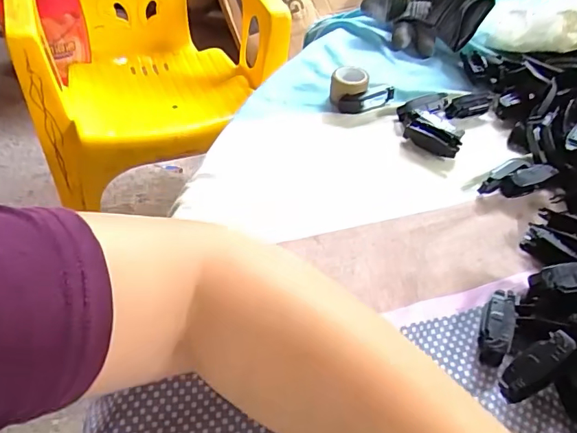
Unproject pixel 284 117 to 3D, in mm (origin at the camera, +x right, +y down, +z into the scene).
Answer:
(-4, -92, 450)

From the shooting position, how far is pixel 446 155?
1.379ft

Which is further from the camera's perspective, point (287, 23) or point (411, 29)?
point (287, 23)

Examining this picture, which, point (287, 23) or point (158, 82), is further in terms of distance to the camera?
point (158, 82)

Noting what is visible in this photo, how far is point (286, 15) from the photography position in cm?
109.0

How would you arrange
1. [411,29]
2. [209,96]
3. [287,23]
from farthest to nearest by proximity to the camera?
[209,96]
[287,23]
[411,29]

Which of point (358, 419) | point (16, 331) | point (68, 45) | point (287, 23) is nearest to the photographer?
point (16, 331)

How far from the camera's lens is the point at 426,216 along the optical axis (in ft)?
1.199

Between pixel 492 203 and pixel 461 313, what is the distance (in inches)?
4.36

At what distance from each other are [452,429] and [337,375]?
0.047 m

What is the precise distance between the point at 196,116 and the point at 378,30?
80.8 cm

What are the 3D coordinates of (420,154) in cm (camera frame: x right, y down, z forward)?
(11.6, -5.5, 42.9)

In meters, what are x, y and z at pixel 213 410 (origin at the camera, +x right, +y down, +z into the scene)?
(-0.041, 0.105, 0.262)

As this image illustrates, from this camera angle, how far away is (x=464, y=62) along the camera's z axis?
53.3 cm

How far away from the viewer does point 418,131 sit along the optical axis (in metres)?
0.420

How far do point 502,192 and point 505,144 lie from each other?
80mm

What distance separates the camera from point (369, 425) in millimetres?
191

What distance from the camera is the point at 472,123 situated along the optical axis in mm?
466

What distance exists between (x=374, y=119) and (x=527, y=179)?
0.142 meters

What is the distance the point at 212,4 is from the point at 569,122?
2017 mm

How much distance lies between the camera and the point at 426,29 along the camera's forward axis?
0.535m

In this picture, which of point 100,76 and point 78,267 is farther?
point 100,76

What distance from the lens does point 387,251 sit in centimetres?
34.0
